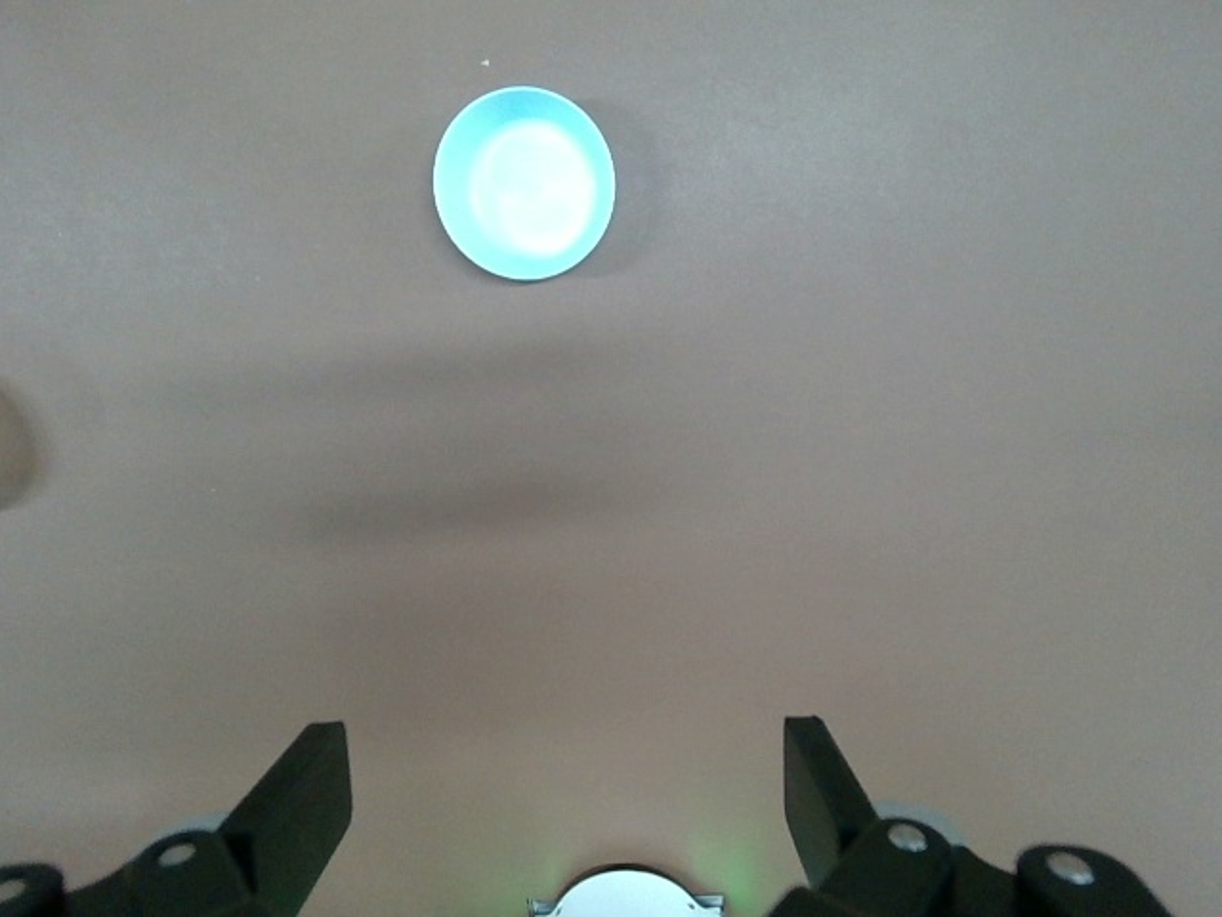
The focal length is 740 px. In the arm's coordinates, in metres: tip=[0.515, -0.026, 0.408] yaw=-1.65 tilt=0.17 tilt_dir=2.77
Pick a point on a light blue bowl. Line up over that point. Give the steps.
Light blue bowl: at (524, 172)
Where the gripper would land: (621, 393)
Error right in the picture ≈ -0.068 m
Error up in the picture ≈ 0.157 m
Picture right, in the arm's axes = (cos(yaw), sin(yaw)) = (cos(-1.65), sin(-1.65)) = (-0.079, -0.997)
Picture up, in the arm's axes = (-sin(yaw), cos(yaw)) = (0.997, -0.079)
Move = error right × picture right + error up × picture up = -0.068 × (-0.079, -0.997) + 0.157 × (0.997, -0.079) = (0.162, 0.055) m
Goal = tip + move = (0.515, -0.026) + (0.162, 0.055) = (0.677, 0.029) m
Distance to move = √(0.162² + 0.055²) = 0.171 m
Lined up before the move (within 0.02 m)? 0.171 ≥ 0.02, so no
